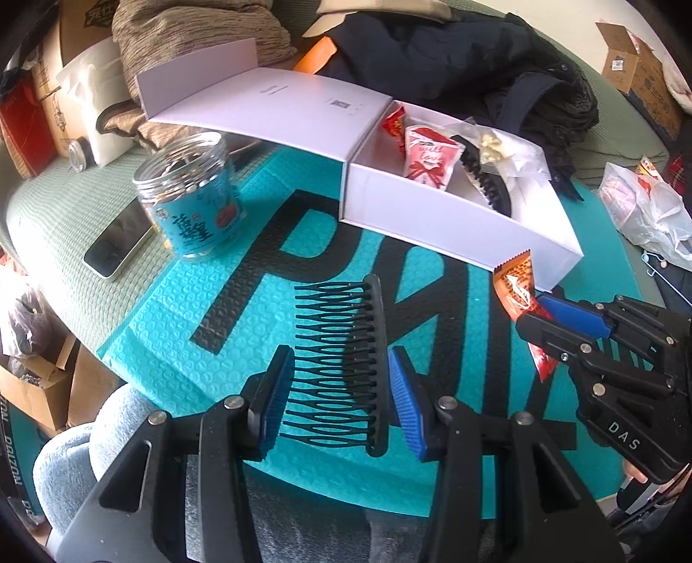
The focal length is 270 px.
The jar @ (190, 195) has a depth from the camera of 15.0 cm.
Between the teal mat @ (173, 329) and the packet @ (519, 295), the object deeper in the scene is the teal mat.
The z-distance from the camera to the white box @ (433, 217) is 19.9 cm.
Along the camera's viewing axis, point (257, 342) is 16.1 cm out.
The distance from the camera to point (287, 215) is 23.0 cm.
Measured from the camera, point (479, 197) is 27.7 cm away.
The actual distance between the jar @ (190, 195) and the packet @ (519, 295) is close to 21.6 cm.
